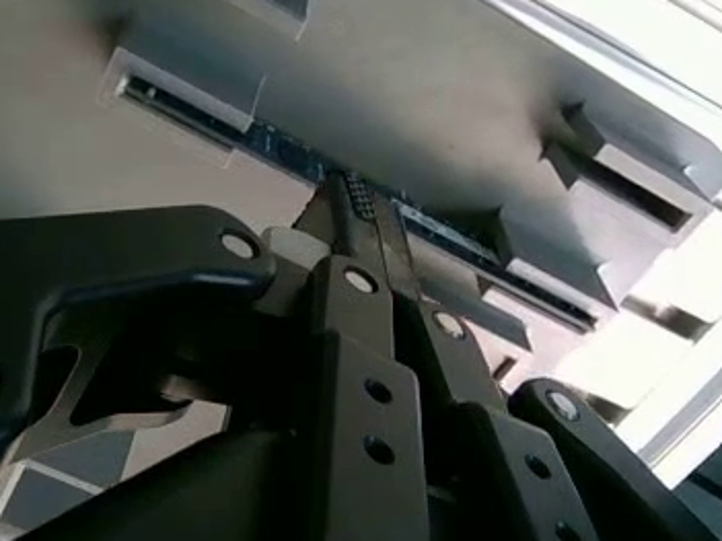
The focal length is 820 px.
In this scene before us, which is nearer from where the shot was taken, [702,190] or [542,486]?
[542,486]

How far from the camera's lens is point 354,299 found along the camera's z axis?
0.392 feet

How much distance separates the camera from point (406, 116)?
21.7 centimetres

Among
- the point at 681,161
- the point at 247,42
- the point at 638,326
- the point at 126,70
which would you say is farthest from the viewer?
the point at 638,326

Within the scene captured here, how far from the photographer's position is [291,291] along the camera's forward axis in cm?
12.4

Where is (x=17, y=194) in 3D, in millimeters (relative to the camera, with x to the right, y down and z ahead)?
(-98, -22, 224)

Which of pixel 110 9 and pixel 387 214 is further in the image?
pixel 110 9

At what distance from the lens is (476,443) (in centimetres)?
10.0

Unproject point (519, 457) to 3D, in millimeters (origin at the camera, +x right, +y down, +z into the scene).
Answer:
(18, 22, 98)

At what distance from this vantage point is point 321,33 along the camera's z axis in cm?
20.5

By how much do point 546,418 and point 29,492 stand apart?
0.195 m

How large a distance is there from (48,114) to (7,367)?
153mm

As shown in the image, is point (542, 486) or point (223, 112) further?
point (223, 112)

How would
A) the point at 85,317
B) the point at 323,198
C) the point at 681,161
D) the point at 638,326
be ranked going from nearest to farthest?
the point at 85,317
the point at 323,198
the point at 681,161
the point at 638,326

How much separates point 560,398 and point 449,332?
0.019 meters

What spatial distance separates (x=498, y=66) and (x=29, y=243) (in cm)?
14.7

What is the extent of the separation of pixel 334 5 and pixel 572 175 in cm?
7.2

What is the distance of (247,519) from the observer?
3.09 inches

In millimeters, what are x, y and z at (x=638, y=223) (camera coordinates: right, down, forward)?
(68, -12, 209)

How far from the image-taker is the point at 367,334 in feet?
0.369

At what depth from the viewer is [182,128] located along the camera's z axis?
0.624 feet

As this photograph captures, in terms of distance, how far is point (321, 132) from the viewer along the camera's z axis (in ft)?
0.716

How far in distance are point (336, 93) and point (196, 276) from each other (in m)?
0.118
